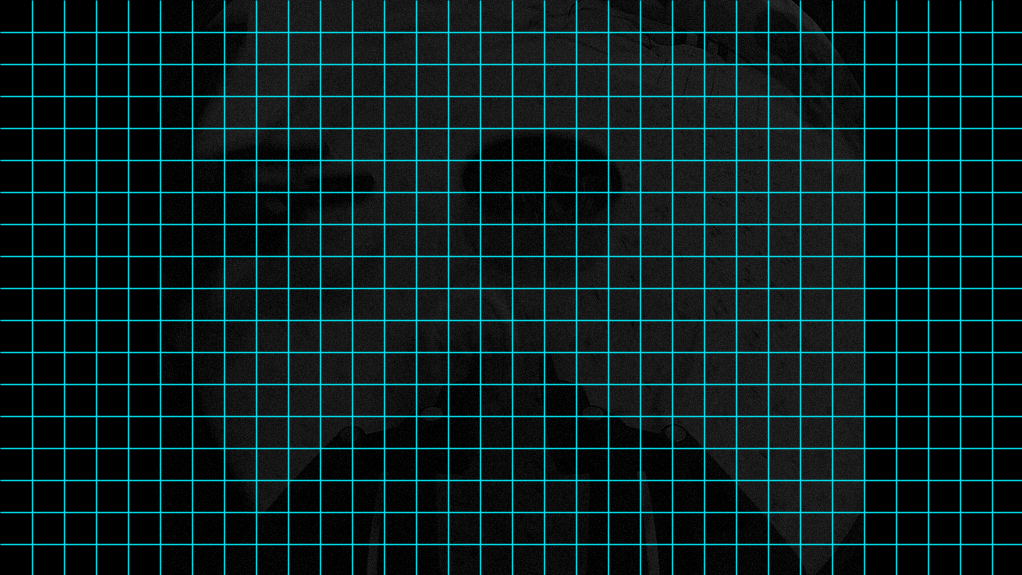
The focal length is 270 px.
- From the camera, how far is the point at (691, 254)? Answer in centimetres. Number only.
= 15.0
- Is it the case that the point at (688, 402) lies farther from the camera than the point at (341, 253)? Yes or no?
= No
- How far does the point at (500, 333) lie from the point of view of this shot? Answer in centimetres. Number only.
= 14.6
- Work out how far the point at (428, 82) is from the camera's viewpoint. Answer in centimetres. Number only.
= 32.2
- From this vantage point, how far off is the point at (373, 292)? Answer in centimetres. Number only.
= 16.2
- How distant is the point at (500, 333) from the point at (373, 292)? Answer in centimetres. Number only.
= 8.9
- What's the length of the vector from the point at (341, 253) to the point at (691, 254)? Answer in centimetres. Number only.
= 25.5
